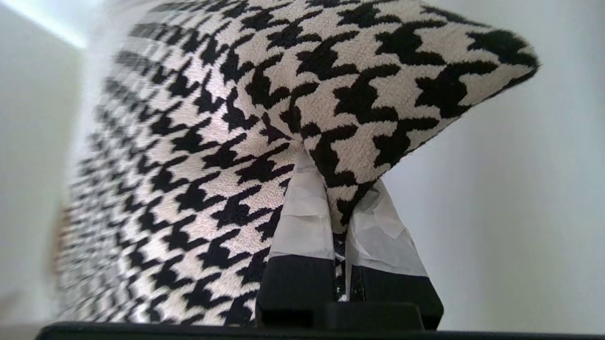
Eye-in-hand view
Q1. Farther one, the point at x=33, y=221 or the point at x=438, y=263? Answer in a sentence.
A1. That would be the point at x=438, y=263.

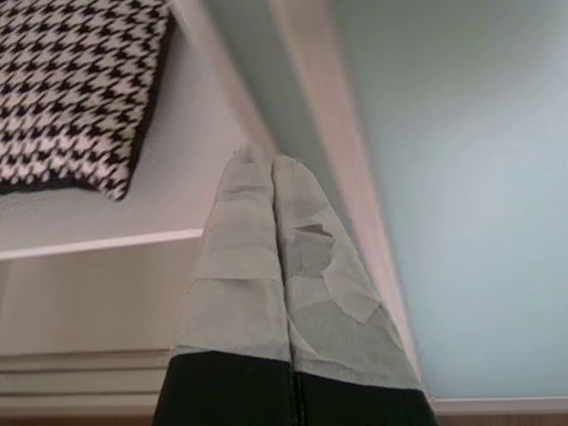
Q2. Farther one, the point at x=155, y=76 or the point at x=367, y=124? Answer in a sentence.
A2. That would be the point at x=155, y=76.

